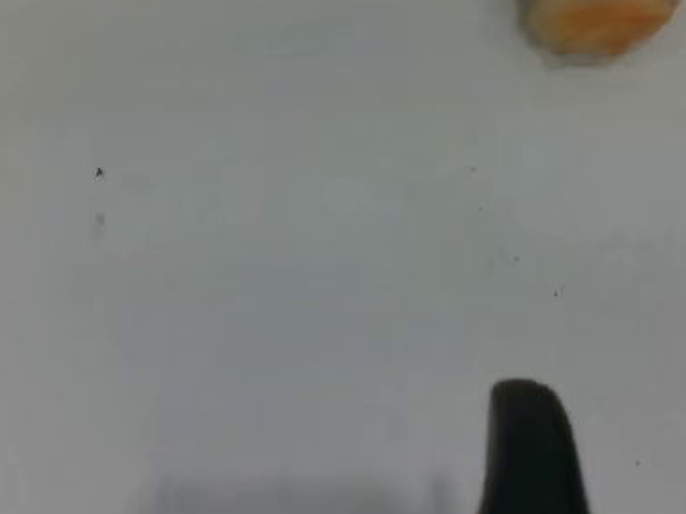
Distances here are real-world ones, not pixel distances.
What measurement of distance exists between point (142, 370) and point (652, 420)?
0.200 m

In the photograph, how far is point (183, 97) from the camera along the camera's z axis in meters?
0.457

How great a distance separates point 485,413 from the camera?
42.9cm

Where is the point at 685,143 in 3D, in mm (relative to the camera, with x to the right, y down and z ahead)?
(142, -47, 452)

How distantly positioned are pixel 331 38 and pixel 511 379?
6.37 inches

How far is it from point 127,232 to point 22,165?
0.173ft

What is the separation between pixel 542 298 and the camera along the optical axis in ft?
1.439

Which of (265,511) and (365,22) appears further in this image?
(365,22)

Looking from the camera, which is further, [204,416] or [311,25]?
[311,25]

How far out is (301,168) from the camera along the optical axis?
45.1 cm

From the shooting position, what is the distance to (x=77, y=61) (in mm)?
461

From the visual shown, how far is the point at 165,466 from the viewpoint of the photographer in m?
0.426

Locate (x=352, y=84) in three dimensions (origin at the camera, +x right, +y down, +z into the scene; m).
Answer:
(0.004, -0.073, 0.458)

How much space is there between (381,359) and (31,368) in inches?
5.39

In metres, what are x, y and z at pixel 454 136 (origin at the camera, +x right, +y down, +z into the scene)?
(0.047, -0.050, 0.453)

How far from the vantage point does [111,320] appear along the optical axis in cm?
43.8

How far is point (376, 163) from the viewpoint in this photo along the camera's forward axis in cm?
45.1

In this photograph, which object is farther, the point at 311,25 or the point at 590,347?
the point at 311,25

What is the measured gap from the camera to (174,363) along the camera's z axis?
0.434 metres

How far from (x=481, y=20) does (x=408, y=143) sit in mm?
64

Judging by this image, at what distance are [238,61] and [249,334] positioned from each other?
0.383 feet
